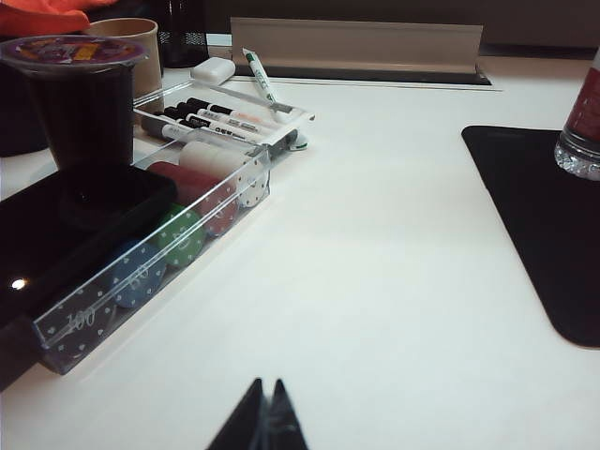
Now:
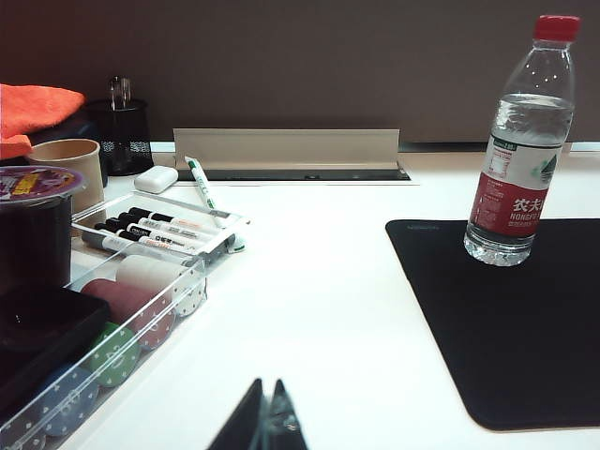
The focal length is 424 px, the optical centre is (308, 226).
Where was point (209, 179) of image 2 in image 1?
[268, 75]
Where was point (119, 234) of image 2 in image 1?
[179, 122]
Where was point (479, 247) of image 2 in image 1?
[573, 158]
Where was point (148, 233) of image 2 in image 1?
[208, 124]
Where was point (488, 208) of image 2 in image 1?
[594, 111]
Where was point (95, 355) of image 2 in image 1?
[162, 234]
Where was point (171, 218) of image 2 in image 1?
[230, 111]
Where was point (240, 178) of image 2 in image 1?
[300, 76]
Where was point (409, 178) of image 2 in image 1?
[489, 83]
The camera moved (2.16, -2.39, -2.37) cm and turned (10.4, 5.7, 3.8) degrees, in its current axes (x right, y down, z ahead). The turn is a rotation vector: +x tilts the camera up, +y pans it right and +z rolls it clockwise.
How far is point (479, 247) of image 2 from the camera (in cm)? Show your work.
In image 1: (573, 158)
Lens distortion: small
Without the rotation = (573, 158) rotated by (-10.4, -5.7, -3.8) degrees = (512, 222)
Disparity in x = 512 - 479 = 33 px
Pixels from centre = 512 - 308 = 204 px
Depth = (focal length * move right - pixels from centre * move ahead) / disparity = (424 * 2.16 - 204 * (-2.37)) / 33 = (915.84 - (-483.48)) / 33 = 1399.32 / 33 = 42.4 cm
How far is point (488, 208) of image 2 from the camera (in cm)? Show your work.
In image 1: (594, 111)
Lens distortion: small
Without the rotation = (594, 111) rotated by (-10.4, -5.7, -3.8) degrees = (523, 179)
Disparity in x = 523 - 488 = 35 px
Pixels from centre = 523 - 308 = 215 px
Depth = (focal length * move right - pixels from centre * move ahead) / disparity = (424 * 2.16 - 215 * (-2.37)) / 35 = (915.84 - (-509.55)) / 35 = 1425.39 / 35 = 40.7 cm
